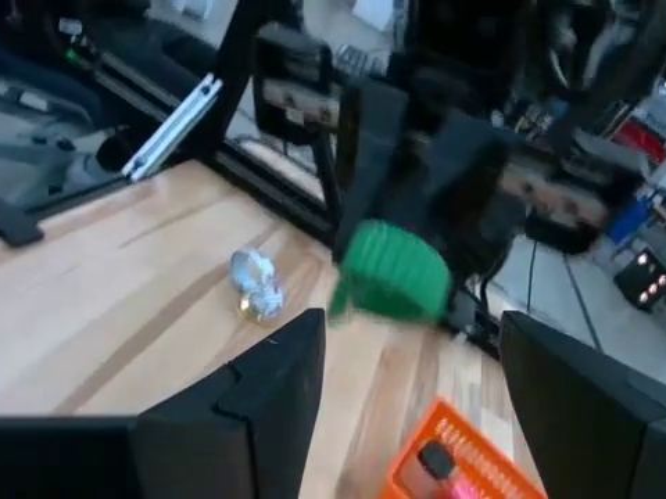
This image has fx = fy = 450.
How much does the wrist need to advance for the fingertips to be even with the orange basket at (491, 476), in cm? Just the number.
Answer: 19.2
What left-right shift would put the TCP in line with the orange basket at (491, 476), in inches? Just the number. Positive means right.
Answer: +3.6
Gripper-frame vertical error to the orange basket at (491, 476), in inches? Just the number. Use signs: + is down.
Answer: +10.0
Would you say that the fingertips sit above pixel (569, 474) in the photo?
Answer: yes
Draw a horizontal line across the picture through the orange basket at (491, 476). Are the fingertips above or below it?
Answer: above
